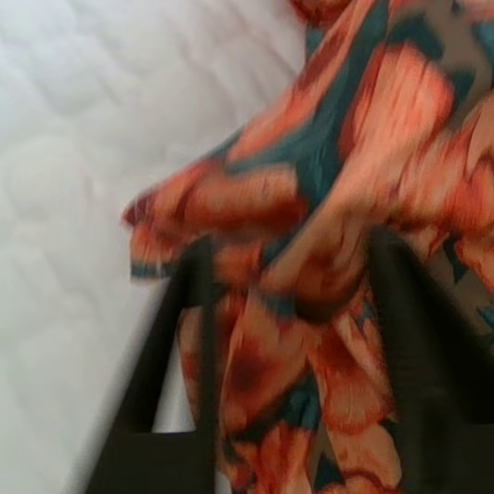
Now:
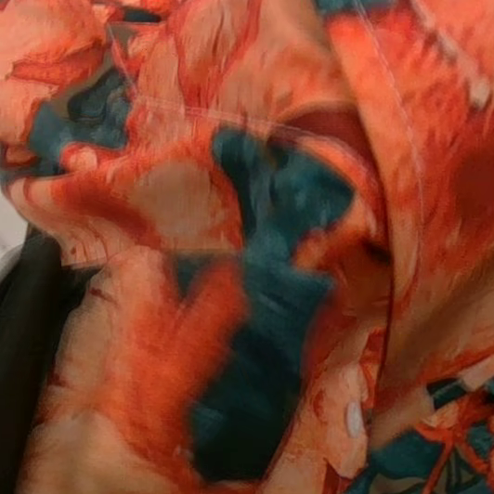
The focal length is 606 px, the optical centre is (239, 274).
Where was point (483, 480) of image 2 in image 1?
out of view
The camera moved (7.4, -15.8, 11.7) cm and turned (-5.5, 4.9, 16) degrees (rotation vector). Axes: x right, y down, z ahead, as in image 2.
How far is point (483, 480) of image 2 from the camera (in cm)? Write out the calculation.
Match in image 1: out of view, so can't triangulate
Estimated depth ≈ 35.9 cm
